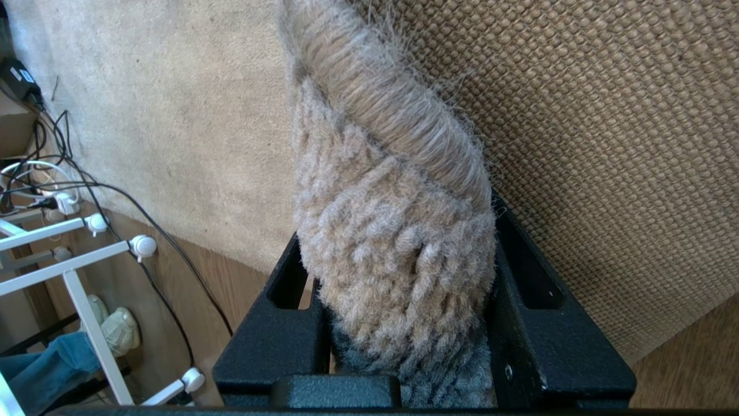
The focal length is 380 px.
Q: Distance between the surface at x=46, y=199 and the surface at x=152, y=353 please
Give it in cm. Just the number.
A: 53.4
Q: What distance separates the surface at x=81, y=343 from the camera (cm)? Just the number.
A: 117.8
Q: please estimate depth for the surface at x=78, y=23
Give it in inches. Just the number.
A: 27.0
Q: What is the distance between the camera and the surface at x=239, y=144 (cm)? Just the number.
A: 52.9
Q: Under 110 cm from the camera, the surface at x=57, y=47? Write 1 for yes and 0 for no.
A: 1
